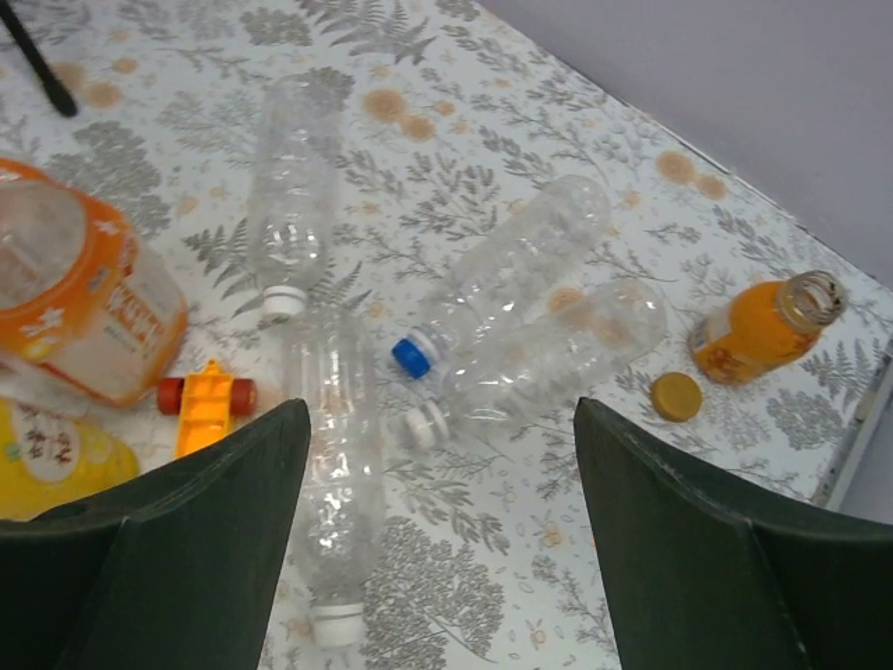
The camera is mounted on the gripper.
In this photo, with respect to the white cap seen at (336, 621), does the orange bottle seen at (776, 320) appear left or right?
Right

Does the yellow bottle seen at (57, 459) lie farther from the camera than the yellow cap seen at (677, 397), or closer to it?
Closer

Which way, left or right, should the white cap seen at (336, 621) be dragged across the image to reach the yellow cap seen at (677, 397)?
Right

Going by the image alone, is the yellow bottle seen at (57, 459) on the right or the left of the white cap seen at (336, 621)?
Left

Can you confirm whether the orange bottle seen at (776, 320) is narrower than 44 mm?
No

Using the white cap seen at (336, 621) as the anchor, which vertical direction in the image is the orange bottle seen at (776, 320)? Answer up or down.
Up

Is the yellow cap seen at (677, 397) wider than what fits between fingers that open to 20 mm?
Yes

